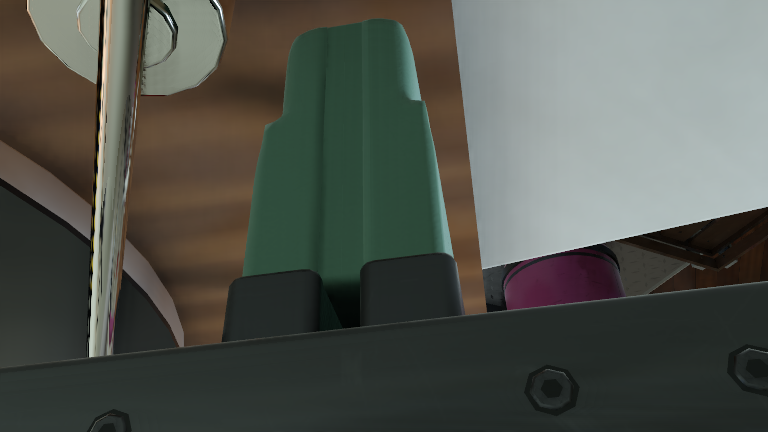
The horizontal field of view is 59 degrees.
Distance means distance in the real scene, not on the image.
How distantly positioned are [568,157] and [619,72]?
0.04 metres

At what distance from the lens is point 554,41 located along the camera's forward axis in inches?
9.30

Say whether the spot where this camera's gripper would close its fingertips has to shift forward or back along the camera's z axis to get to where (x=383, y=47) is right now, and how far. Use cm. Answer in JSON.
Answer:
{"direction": "back", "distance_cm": 2.2}

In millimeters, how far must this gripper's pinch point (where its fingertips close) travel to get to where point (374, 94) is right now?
29

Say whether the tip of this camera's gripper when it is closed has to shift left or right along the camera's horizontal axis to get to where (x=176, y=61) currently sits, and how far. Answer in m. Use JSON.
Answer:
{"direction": "left", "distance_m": 0.037}

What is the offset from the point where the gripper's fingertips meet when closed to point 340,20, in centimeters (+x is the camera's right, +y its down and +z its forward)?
(-0.7, -2.4, 2.7)

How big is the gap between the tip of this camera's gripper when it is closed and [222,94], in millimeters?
58

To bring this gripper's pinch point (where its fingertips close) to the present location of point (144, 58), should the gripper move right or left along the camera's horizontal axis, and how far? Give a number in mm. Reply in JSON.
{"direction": "left", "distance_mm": 42}

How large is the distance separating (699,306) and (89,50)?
4.55 inches

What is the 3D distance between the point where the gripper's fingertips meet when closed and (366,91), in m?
0.03

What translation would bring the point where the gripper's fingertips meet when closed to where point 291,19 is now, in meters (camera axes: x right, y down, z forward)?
(-0.018, -0.024, 0.026)

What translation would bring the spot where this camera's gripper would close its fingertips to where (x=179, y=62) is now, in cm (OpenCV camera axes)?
(-3.7, -0.9, 0.4)

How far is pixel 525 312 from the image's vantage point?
68 millimetres

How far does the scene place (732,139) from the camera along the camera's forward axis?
0.28 m

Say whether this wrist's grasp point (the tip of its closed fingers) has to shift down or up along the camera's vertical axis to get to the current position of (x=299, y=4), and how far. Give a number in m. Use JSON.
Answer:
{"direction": "up", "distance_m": 0.026}

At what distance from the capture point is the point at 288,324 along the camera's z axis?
78 millimetres

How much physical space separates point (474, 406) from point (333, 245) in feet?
0.10

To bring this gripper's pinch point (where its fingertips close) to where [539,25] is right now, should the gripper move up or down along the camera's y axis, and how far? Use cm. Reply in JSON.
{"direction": "up", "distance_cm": 4.3}

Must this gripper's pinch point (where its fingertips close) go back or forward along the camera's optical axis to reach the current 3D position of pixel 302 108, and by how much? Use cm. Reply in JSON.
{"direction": "back", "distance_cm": 2.7}

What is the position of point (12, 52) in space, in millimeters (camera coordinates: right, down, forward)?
(-87, -38, 161)
